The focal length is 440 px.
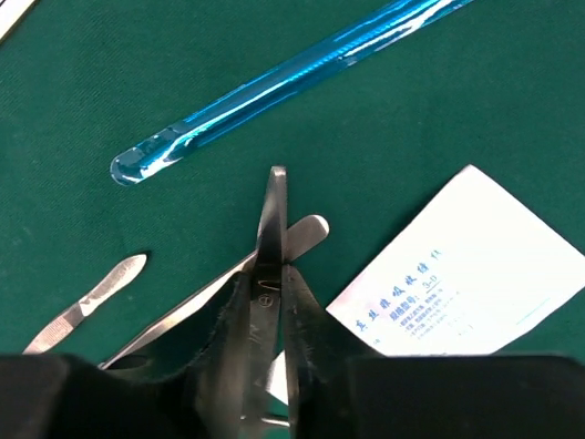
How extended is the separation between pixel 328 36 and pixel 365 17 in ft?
0.035

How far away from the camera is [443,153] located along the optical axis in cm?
13.0

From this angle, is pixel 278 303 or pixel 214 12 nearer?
pixel 214 12

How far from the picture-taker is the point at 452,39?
0.117m

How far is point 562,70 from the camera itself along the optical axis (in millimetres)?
119

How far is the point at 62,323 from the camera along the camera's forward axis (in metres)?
0.162

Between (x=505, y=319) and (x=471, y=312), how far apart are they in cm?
1.2

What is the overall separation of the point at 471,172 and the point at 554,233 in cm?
3.4

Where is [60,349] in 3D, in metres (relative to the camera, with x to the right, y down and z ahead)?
(-0.091, 0.051, 0.168)

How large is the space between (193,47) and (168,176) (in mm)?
40

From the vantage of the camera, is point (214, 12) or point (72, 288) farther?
point (72, 288)

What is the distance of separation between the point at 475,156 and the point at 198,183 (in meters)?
0.084

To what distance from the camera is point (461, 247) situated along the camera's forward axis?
0.452 ft

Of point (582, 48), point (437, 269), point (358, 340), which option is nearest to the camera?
point (358, 340)

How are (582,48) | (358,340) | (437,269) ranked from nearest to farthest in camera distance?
1. (358,340)
2. (582,48)
3. (437,269)

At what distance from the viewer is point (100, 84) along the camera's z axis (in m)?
0.126

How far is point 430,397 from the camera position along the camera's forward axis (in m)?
0.033

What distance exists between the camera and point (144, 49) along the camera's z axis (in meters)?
0.122

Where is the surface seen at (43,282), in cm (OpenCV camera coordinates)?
(-9.0, 2.3, 15.6)

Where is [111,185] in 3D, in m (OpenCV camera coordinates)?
(-0.058, -0.011, 0.139)

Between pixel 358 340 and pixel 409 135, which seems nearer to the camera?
pixel 358 340

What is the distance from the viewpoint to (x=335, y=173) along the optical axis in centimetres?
13.4

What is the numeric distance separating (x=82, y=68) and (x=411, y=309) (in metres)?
0.127
